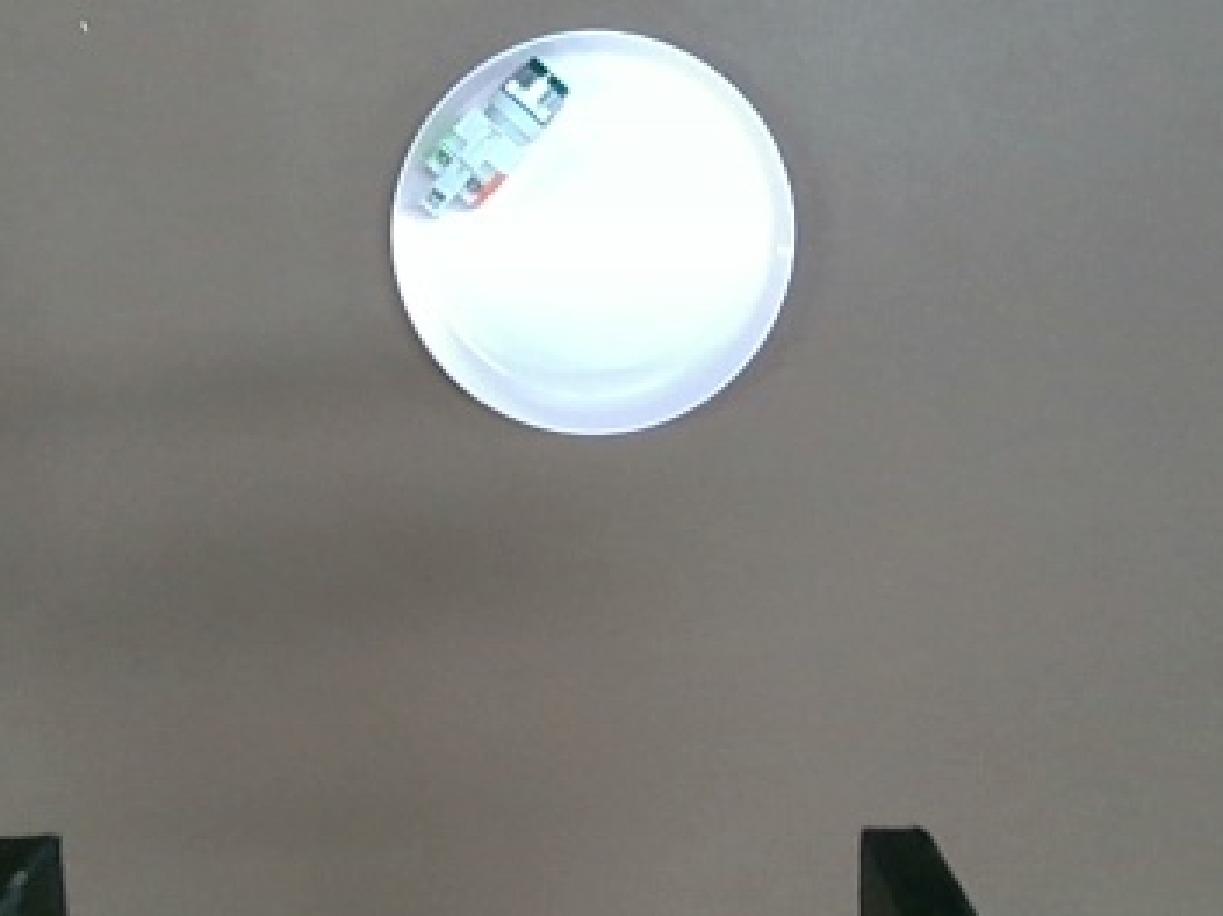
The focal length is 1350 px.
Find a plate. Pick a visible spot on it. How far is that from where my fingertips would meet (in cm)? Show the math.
Where the fingertips would meet: pixel (462, 858), depth ≈ 16.4 cm
Plate: pixel (618, 276), depth ≈ 63.0 cm
Ahead = object depth - fingertip depth = 63.0 - 16.4 = 46.6 cm
Right of the fingertips ≈ 4.2 cm
Down from the fingertips ≈ -10.2 cm
Straight-line distance = sqrt(ahead^2 + right^2 + down^2) = sqrt(46.6^2 + 4.2^2 + (-10.2)^2) = 47.9 cm
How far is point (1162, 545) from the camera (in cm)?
64.6
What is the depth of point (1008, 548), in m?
0.648
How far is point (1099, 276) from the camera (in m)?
0.629
